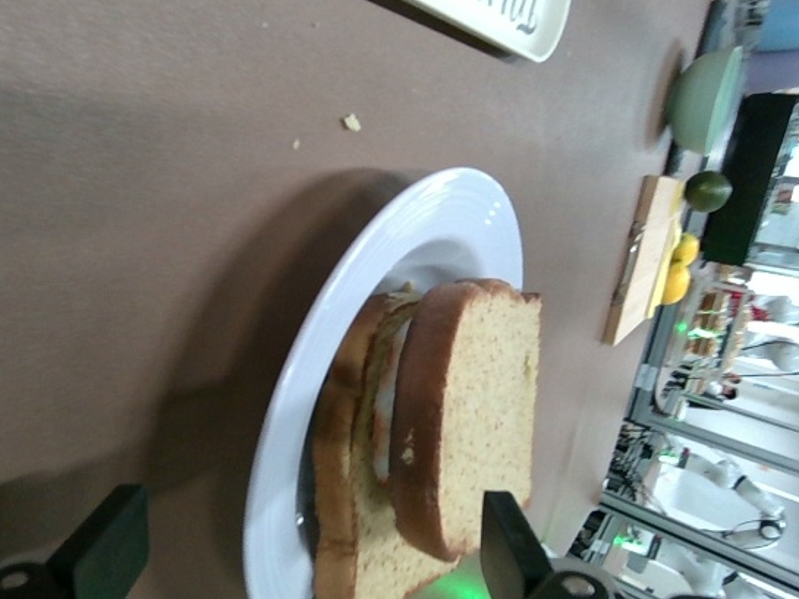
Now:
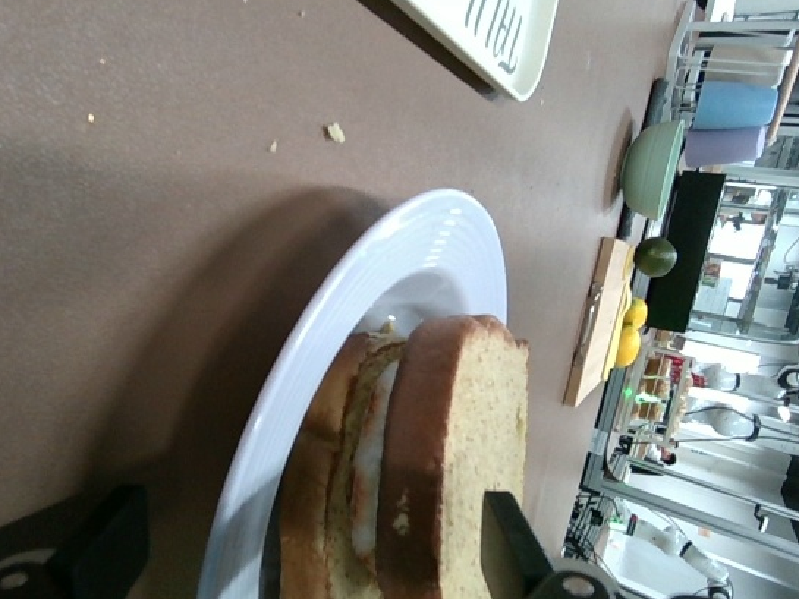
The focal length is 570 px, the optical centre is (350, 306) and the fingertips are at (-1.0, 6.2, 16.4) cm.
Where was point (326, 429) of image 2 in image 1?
[349, 378]
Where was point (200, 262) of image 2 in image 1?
[238, 247]
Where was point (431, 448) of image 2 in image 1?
[432, 397]
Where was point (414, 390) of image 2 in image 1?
[420, 348]
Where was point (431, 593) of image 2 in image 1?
[432, 510]
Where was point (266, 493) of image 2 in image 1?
[298, 431]
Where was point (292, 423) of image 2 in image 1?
[318, 375]
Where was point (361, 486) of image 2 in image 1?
[381, 425]
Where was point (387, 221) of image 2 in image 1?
[395, 207]
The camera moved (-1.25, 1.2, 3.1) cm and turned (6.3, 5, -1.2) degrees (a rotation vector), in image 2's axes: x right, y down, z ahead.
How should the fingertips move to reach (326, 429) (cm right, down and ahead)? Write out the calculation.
Match in image 1: (349, 378)
Lens distortion: small
Corrected for the turn = (349, 378) rotated by (-6.3, -5, 1.2) degrees = (296, 443)
Parallax in x = 296 − 326 = -30 px
Pixels from centre = 296 − 350 = -54 px
Depth = (focal length × move right − pixels from centre × move ahead) / parallax = (570 × (-1.25) − (-54) × 3.1) / (-30) = (-712.5 − (-167.4)) / (-30) = -545.1 / (-30) = 18.2 cm
Right of the camera = (x − centre x) × depth / focal length = (326 − 350) × 18.2 / 570 = -0.8 cm
Down from the camera = (y − centre y) × depth / focal length = (429 − 306) × 18.2 / 570 = 3.9 cm
Offset = (right, down, depth) − fingertips = (-0.8, 3.9, 18.2) − (-1.0, 6.2, 16.4) = (0.2, -2.3, 1.8) cm
Is that point where the fingertips would close? no
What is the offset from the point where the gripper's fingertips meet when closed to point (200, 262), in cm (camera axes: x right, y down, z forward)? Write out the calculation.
Match in image 1: (238, 247)
Lens distortion: small
Corrected for the turn = (238, 247) rotated by (-6.3, -5, 1.2) degrees = (187, 306)
Parallax in y = 306 − 262 = 44 px
Pixels from centre = 306 − 306 = 0 px
Depth = (focal length × move down − pixels from centre × move ahead) / parallax = (570 × 1.2 − 0 × 3.1) / 44 = (684 − 0) / 44 = 684 / 44 = 15.5 cm
Right of the camera = (x − centre x) × depth / focal length = (200 − 350) × 15.5 / 570 = -4.1 cm
Down from the camera = (y − centre y) × depth / focal length = (262 − 306) × 15.5 / 570 = -1.2 cm
Offset = (right, down, depth) − fingertips = (-4.1, -1.2, 15.5) − (-1.0, 6.2, 16.4) = (-3.1, -7.4, -0.9) cm
Is that point where the fingertips would close? no
